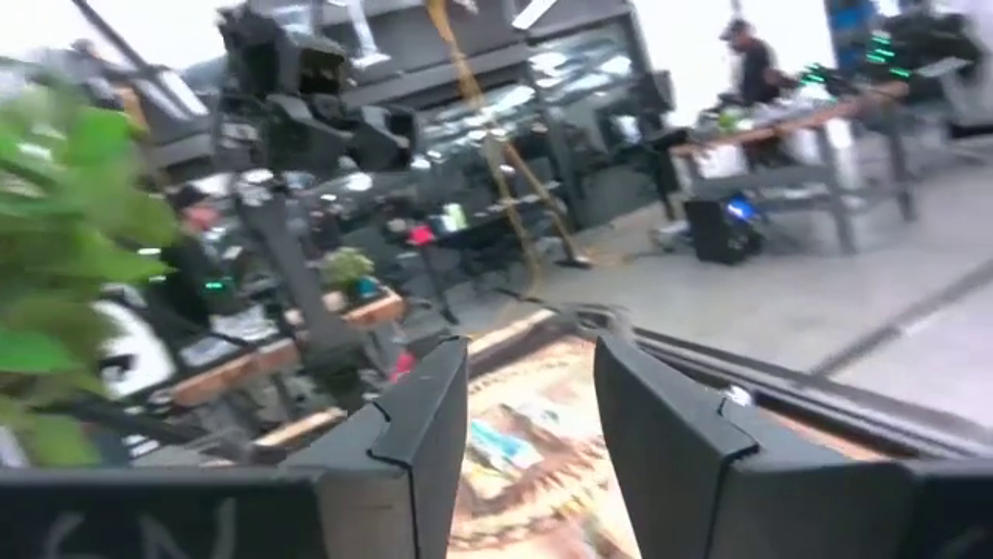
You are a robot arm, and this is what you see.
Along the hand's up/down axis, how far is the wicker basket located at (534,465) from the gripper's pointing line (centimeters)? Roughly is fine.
29 cm down.
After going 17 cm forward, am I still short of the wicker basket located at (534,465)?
Yep
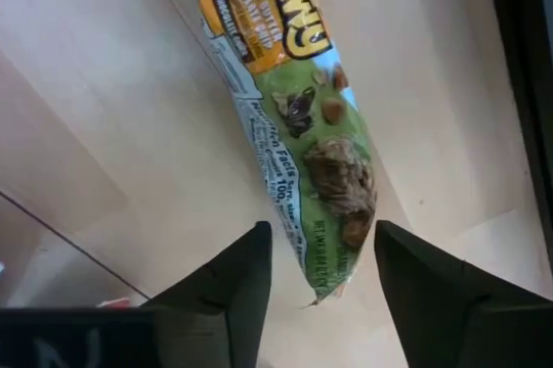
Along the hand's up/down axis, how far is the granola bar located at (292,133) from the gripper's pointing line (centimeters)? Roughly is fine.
4 cm up.
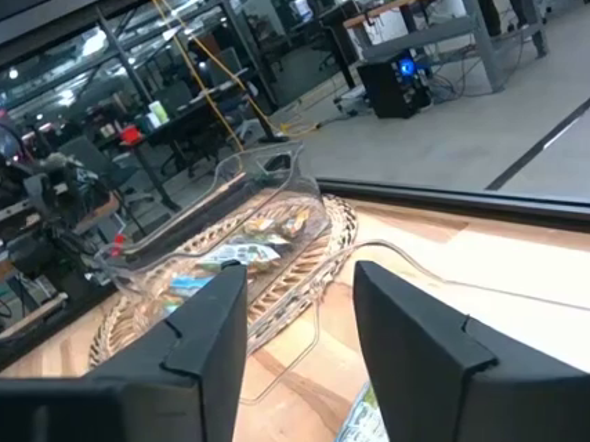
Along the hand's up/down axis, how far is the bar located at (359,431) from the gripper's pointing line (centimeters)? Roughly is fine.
15 cm down.
